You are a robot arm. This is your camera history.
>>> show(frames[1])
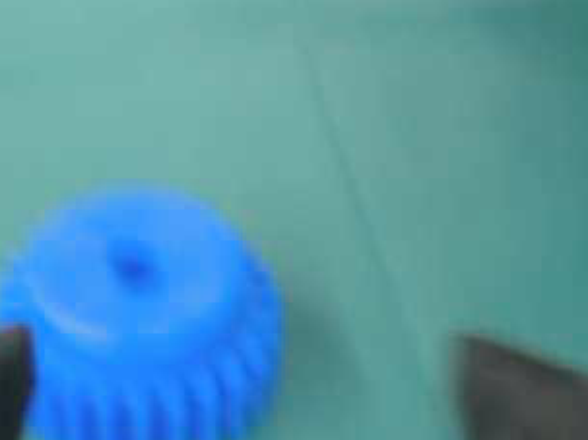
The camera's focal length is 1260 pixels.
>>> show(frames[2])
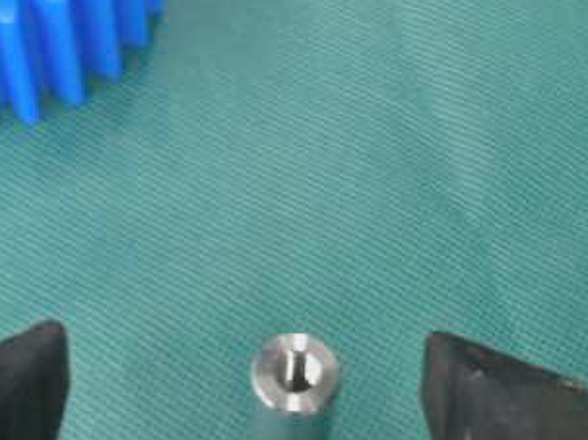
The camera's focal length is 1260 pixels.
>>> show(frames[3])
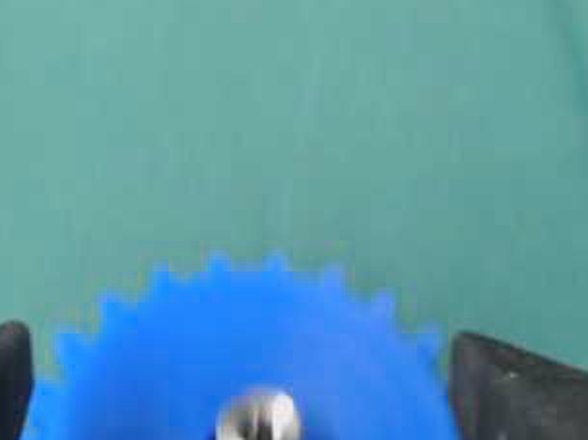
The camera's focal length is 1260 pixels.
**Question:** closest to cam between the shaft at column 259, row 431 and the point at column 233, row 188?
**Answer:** The shaft at column 259, row 431.

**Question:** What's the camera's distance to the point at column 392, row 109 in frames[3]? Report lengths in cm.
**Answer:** Approx. 25.9 centimetres.

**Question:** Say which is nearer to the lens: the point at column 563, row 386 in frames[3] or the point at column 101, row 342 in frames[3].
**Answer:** The point at column 563, row 386 in frames[3].

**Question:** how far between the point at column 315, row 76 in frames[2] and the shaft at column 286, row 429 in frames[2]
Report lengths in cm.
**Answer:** Approx. 10.5 centimetres.

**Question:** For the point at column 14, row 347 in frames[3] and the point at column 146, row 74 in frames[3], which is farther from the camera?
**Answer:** The point at column 146, row 74 in frames[3].

